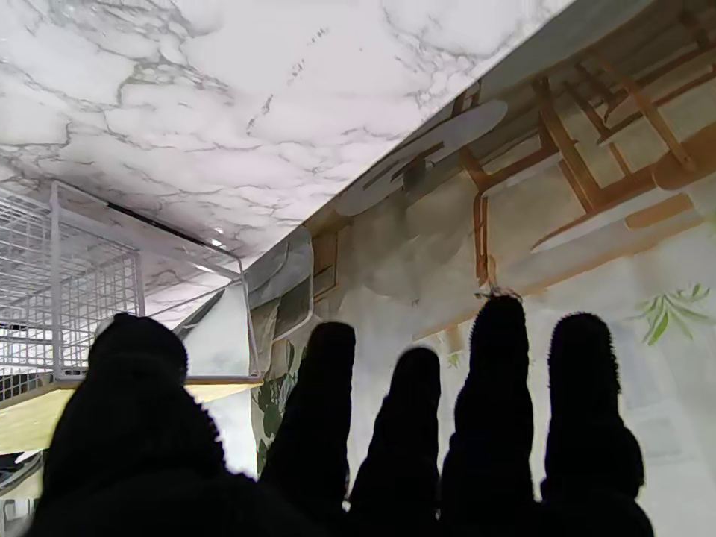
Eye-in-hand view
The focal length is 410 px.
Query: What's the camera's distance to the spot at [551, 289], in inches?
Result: 19.7 inches.
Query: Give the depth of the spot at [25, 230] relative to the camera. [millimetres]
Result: 392 millimetres.
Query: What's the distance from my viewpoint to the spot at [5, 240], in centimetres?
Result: 40.6 centimetres.
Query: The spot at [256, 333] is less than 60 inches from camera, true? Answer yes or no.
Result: Yes.
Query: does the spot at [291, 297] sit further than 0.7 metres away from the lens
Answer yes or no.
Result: Yes.
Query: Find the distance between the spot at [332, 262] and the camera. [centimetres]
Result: 89.0 centimetres.
